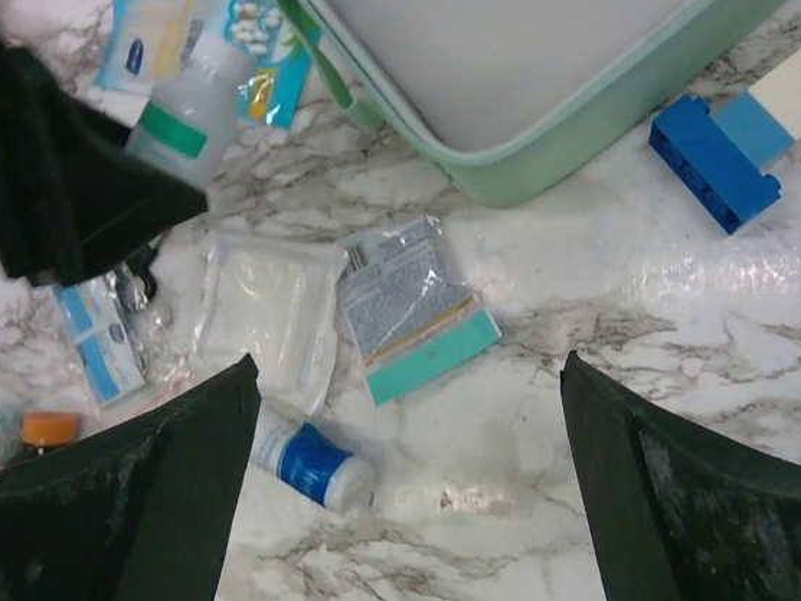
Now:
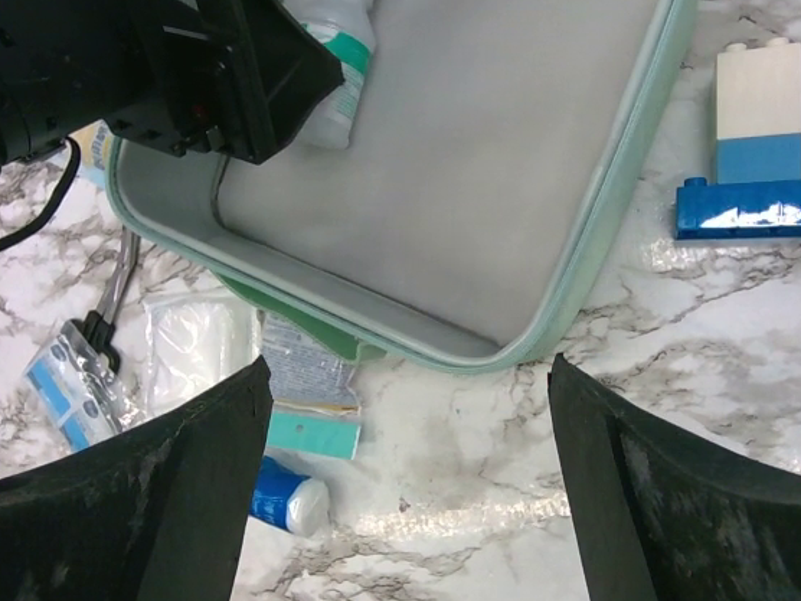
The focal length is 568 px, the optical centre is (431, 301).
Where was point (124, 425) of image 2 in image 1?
[149, 358]
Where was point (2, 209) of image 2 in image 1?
hidden
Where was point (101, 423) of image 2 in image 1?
[125, 350]
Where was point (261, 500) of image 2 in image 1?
[301, 470]
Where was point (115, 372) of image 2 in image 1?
[150, 299]
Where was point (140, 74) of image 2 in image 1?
moved
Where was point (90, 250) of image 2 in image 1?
hidden
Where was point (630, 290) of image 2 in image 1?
[732, 337]
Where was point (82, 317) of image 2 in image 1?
hidden
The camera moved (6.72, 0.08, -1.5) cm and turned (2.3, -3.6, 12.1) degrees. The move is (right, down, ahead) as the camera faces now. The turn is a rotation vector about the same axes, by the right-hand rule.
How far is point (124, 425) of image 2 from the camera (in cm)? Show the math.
Match in image 1: (149, 358)
Lens distortion: small
Without the rotation = (149, 358) rotated by (-2.3, 3.6, -12.1) degrees = (210, 432)
Parallax in x = 210 − 124 = 86 px
Pixels from centre = 210 − 431 = -221 px
Depth = (focal length × move right − pixels from centre × move ahead) / parallax = (568 × 6.72 − (-221) × (-1.5)) / 86 = (3816.96 − 331.5) / 86 = 3485.46 / 86 = 40.5 cm
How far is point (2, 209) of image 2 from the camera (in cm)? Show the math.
Match in image 1: hidden, so can't triangulate
Depth ≈ 46.4 cm
